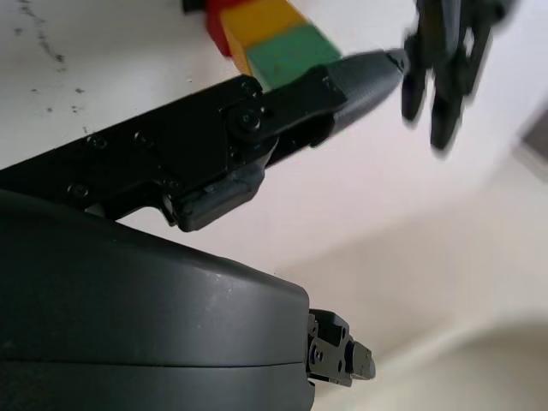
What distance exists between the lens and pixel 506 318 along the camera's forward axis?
2.703 feet

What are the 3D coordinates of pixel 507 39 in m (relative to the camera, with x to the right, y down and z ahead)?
(0.311, -0.229, 0.459)

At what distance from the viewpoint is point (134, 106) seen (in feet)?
1.04

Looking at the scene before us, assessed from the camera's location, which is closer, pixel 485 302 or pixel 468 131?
pixel 468 131

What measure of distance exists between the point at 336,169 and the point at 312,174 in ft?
0.14

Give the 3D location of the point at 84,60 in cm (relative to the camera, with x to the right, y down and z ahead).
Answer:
(-15.8, -11.7, 26.7)

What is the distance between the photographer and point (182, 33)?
0.28 m

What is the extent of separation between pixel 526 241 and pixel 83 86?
3.340 ft

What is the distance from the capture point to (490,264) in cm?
84.1

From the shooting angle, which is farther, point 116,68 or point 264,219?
point 264,219

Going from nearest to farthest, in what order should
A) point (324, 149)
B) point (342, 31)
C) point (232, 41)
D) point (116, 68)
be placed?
point (232, 41) < point (116, 68) < point (342, 31) < point (324, 149)

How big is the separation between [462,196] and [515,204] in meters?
0.17

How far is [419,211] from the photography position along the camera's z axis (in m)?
0.82

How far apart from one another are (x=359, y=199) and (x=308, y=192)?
5.19 inches

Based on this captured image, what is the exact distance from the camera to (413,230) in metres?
0.84

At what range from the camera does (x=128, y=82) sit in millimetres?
296

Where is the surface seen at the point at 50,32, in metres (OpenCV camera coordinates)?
(-0.168, -0.127, 0.243)

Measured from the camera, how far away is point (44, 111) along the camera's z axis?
28.4 cm

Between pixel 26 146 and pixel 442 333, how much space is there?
2.752 feet

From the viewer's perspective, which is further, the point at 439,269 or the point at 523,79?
the point at 439,269

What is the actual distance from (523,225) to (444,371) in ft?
1.43

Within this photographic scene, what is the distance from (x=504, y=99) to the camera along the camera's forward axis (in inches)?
22.80

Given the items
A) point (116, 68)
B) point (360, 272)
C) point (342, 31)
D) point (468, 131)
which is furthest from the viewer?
point (360, 272)
